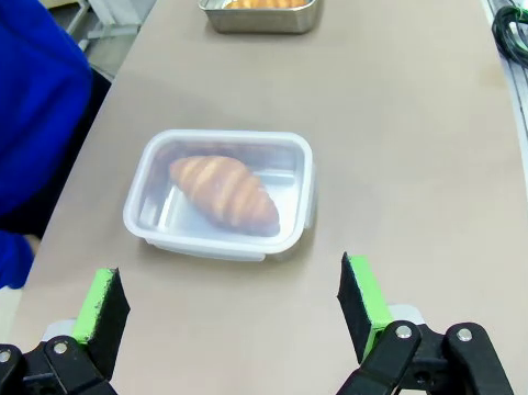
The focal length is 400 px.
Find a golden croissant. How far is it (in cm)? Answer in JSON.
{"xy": [218, 184], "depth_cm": 42.1}
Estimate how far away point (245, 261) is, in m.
0.414
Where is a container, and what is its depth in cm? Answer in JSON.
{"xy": [160, 215], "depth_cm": 45.8}
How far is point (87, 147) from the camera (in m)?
0.561
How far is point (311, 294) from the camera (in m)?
0.377
